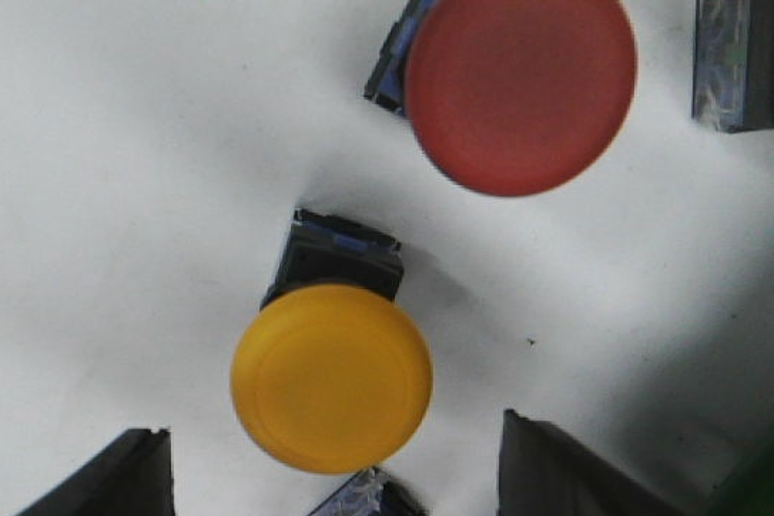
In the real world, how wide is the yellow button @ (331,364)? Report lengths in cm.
3.7 centimetres
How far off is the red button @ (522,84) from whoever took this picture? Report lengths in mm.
115 millimetres
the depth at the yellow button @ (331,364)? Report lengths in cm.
12.8 centimetres
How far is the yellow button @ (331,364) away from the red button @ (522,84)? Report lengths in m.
0.058 metres
